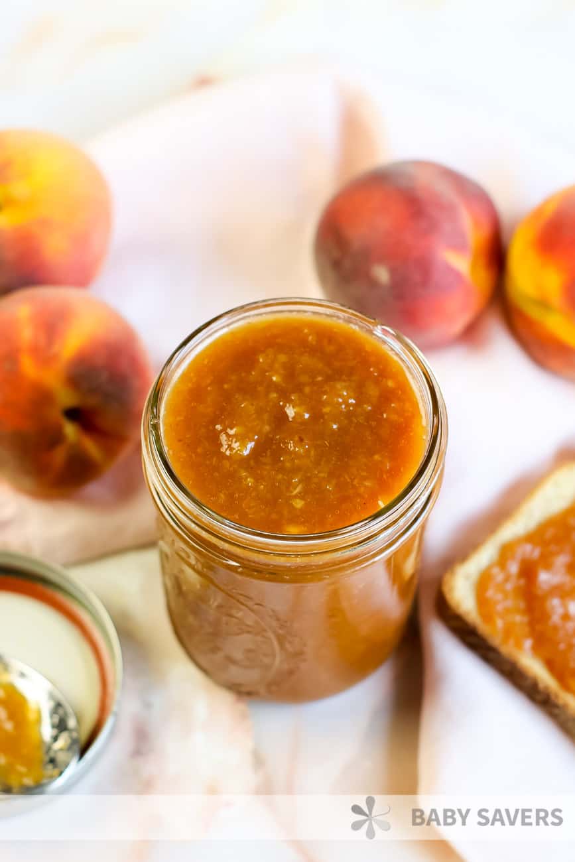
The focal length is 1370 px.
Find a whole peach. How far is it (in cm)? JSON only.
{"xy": [411, 249], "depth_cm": 48.6}
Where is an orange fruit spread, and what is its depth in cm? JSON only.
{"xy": [294, 426], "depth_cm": 38.4}
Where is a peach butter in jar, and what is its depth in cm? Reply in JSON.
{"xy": [291, 492], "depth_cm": 37.8}
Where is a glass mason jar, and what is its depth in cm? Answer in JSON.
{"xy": [290, 578], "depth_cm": 38.5}
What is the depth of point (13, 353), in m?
0.450
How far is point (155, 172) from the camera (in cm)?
53.6
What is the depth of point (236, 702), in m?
0.463
